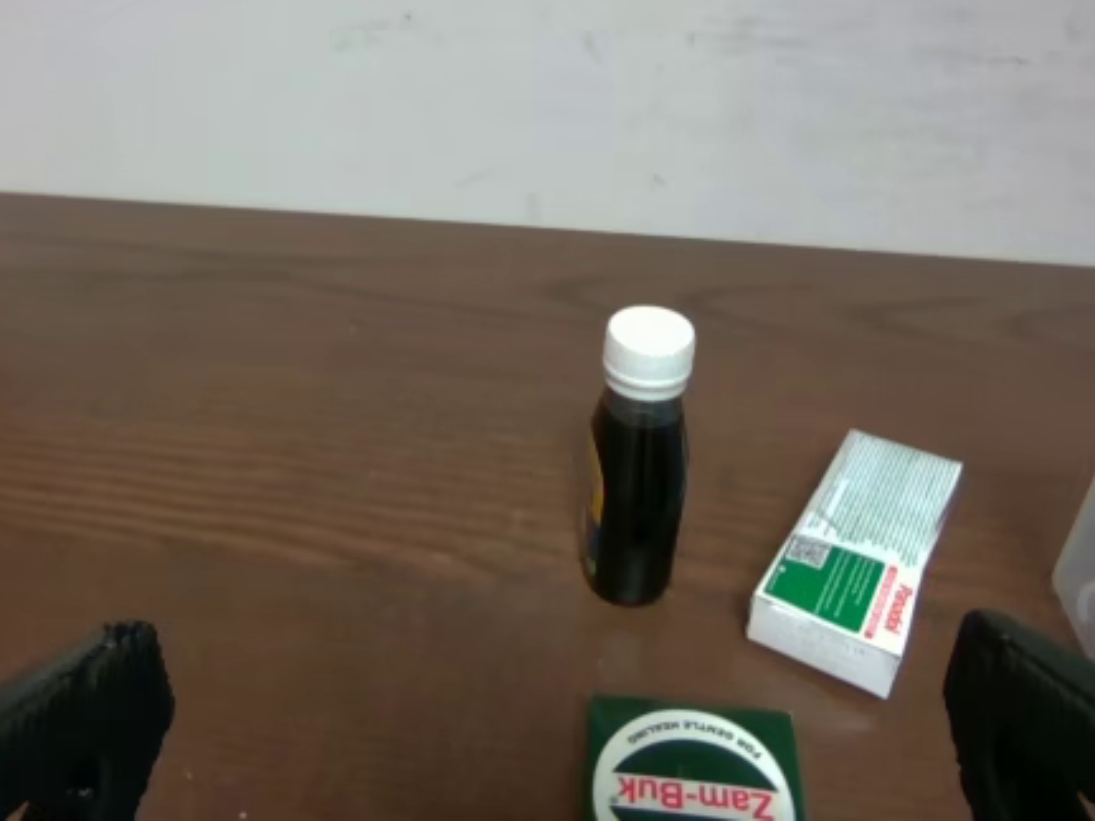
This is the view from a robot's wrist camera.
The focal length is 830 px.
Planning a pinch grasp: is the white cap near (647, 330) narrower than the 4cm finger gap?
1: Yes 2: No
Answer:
1
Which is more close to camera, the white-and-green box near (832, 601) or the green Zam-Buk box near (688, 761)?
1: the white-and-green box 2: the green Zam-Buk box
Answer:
2
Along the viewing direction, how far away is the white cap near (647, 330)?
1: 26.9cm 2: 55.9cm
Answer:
1
